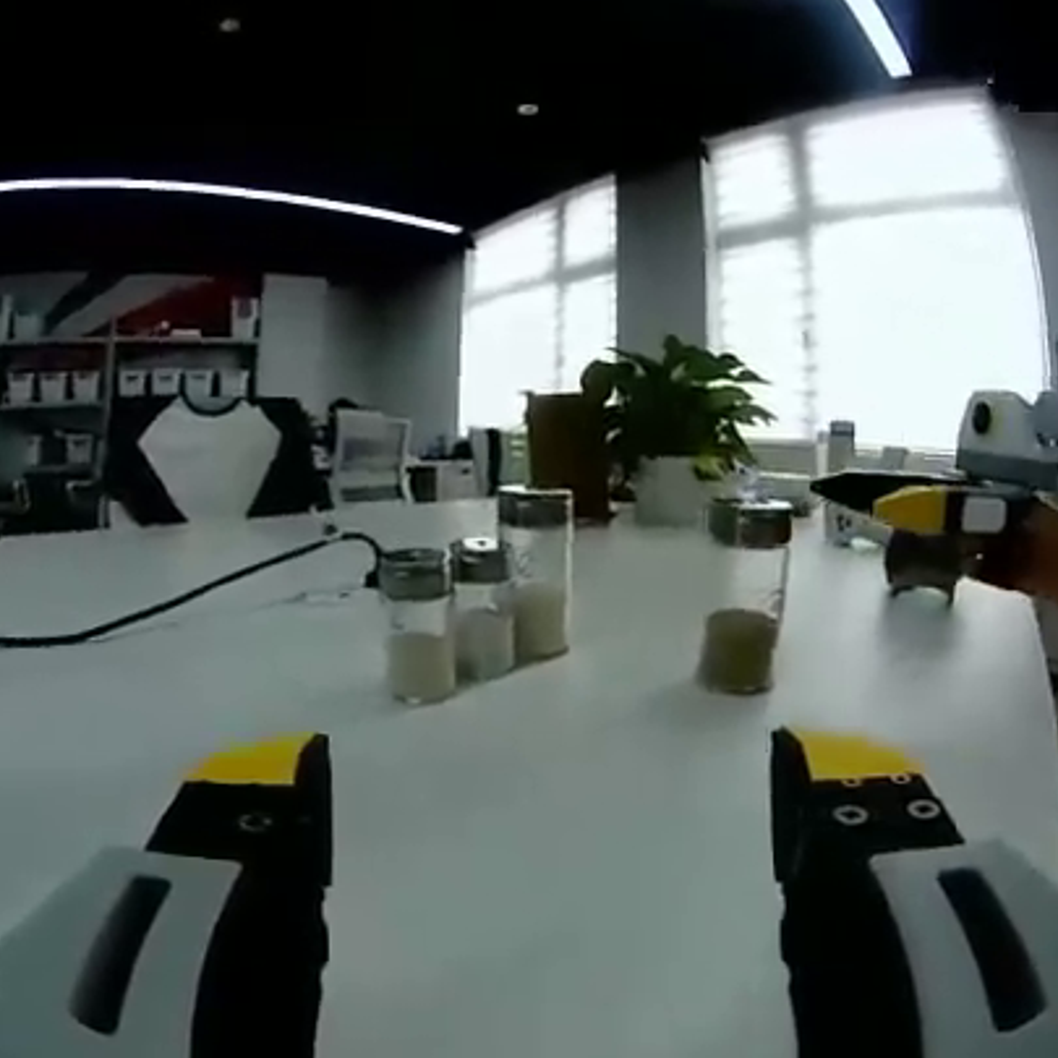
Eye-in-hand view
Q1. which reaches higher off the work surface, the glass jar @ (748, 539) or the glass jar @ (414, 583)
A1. glass jar @ (748, 539)

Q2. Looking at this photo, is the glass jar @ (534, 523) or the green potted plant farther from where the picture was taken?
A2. green potted plant

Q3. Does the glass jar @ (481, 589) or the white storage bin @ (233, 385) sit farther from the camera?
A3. white storage bin

